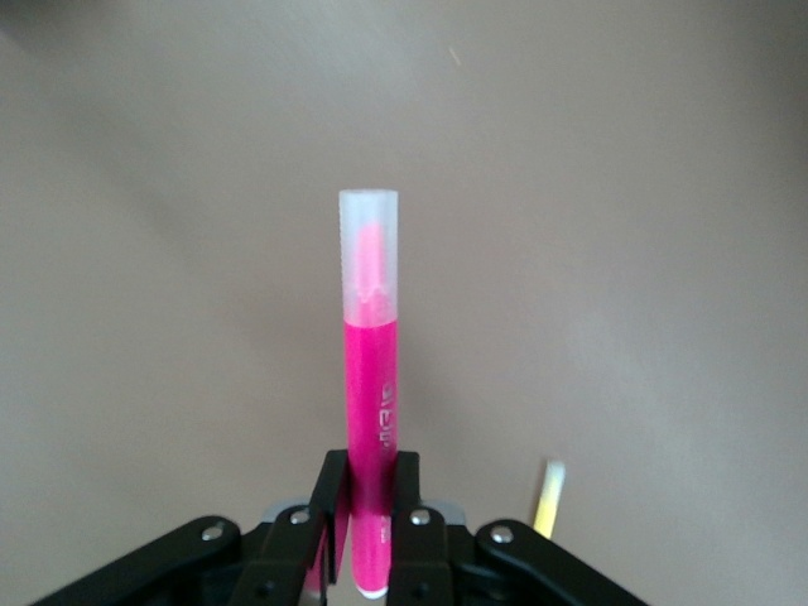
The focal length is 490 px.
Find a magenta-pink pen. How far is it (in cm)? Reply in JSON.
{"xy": [369, 211], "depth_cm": 12.6}
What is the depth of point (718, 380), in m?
0.42
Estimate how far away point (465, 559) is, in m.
0.11
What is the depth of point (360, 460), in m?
0.14
